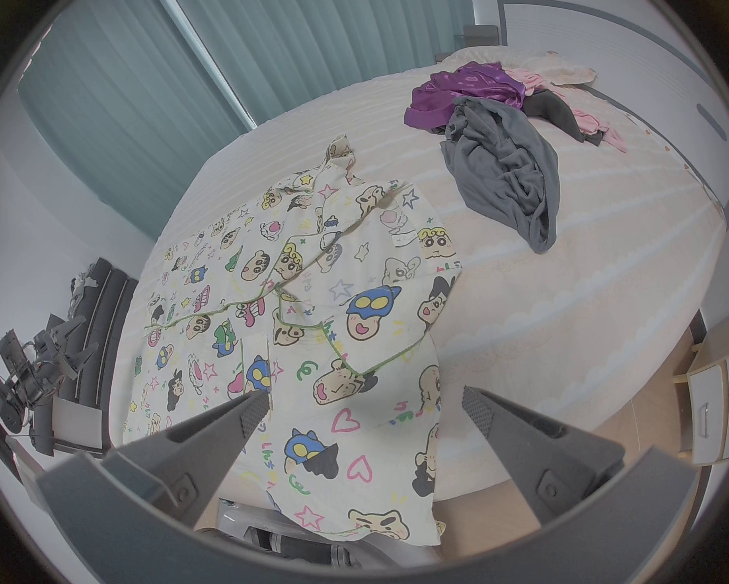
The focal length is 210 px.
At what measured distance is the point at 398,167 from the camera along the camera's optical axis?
0.977 ft

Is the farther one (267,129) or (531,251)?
(267,129)

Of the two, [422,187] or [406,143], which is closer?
[422,187]

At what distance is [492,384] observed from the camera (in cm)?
14.0

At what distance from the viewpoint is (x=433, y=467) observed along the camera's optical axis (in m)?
0.12

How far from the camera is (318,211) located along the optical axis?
26.8 centimetres

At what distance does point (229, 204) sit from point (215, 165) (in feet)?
2.04

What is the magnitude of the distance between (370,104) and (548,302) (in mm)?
722

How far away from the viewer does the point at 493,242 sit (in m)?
0.20

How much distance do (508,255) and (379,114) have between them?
1.724ft

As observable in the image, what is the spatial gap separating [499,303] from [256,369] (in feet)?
0.82

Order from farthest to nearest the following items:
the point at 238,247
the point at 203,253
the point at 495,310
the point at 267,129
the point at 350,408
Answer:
the point at 267,129 → the point at 203,253 → the point at 238,247 → the point at 495,310 → the point at 350,408

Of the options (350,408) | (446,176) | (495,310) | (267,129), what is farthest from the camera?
(267,129)

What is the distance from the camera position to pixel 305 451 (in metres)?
0.14

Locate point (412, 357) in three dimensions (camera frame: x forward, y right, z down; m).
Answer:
(0.159, 0.039, 0.053)

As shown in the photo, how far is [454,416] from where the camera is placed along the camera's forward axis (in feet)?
0.45

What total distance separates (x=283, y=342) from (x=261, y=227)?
22.1 cm

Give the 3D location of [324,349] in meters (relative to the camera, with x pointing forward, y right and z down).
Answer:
(0.182, -0.037, 0.052)

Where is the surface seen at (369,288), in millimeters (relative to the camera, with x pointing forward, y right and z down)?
(201, 5, -4)

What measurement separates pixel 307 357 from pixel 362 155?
0.36 m

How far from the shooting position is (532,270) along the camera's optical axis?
17.1cm

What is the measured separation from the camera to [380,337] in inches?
6.27
